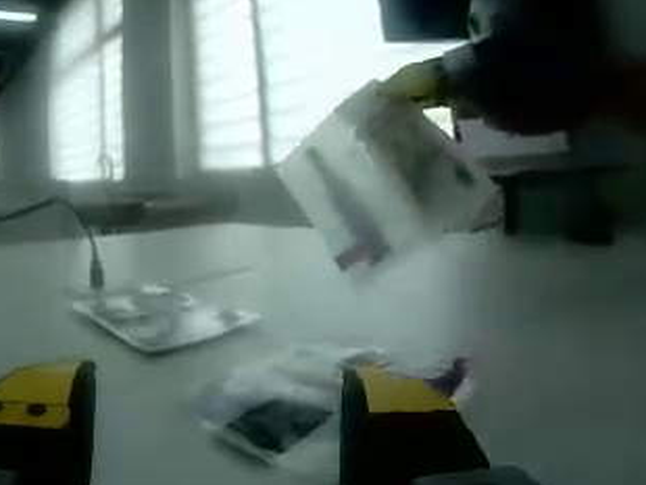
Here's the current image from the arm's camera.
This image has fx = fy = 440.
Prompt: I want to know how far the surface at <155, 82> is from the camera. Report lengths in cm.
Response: 251.5 cm

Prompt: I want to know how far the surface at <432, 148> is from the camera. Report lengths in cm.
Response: 36.4 cm

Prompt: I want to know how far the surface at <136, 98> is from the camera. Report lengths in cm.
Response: 267.0 cm

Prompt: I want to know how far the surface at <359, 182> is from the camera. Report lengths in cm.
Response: 37.6 cm

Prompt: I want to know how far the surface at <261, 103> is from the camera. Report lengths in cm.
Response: 207.2 cm

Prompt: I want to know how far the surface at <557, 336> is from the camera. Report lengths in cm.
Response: 35.2 cm

